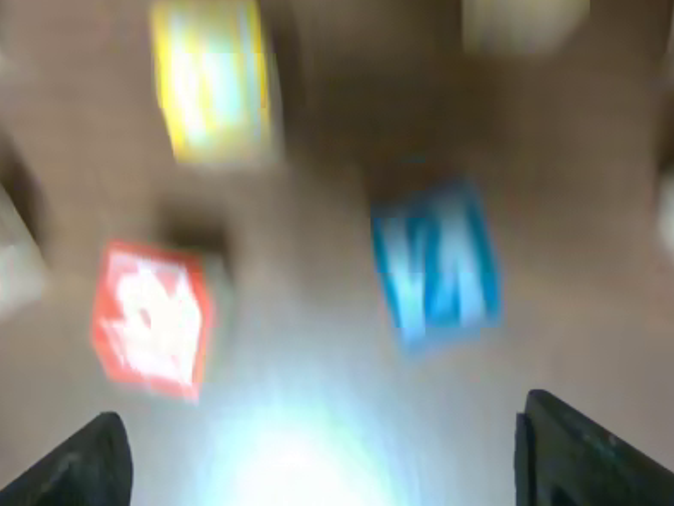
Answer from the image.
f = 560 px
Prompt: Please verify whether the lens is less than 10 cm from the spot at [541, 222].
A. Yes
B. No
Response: B.

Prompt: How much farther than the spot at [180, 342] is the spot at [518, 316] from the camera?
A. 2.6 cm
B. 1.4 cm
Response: A.

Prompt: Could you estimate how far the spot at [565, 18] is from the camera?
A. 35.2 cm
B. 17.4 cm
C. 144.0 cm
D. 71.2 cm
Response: B.

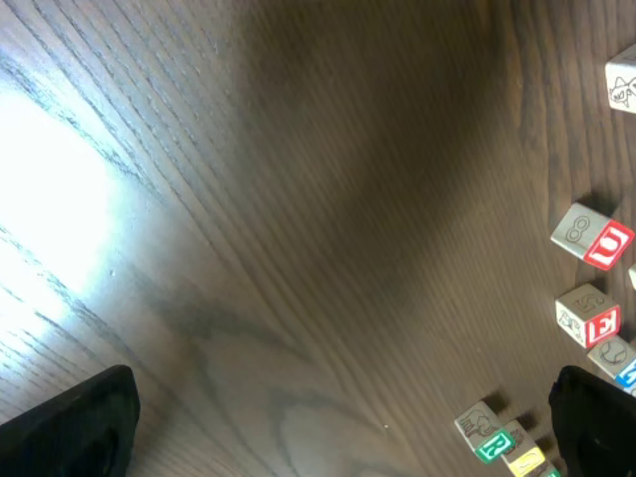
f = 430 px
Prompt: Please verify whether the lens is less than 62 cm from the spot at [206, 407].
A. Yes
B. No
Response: A.

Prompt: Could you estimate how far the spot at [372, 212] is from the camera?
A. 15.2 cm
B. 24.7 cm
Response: B.

